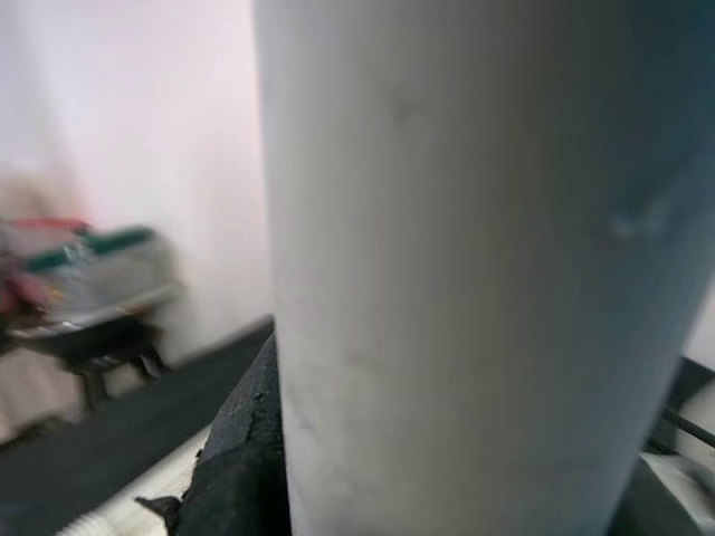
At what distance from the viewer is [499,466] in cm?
5.7

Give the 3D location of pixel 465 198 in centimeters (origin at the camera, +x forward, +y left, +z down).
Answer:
(4.6, -1.1, -0.8)

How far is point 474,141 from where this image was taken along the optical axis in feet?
0.144

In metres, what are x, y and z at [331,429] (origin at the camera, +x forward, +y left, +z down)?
(0.061, 0.004, 0.021)

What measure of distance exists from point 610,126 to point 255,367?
6.3cm

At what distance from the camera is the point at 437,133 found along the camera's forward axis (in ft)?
0.146

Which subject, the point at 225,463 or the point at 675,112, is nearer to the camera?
the point at 675,112

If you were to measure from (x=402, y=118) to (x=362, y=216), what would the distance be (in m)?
0.011

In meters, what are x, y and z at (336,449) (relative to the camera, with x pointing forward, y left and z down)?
(0.061, 0.003, 0.024)

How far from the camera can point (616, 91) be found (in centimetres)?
4.2

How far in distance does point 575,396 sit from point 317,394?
0.033 meters

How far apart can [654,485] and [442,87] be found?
0.067 meters

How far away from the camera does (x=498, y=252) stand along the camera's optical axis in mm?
47

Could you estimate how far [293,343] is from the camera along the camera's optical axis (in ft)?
0.205

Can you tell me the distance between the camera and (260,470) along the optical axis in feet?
0.213

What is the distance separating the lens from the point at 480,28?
1.66 inches

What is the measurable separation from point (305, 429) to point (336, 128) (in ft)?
0.135

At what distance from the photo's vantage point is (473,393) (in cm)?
5.3

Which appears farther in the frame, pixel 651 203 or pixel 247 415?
pixel 247 415
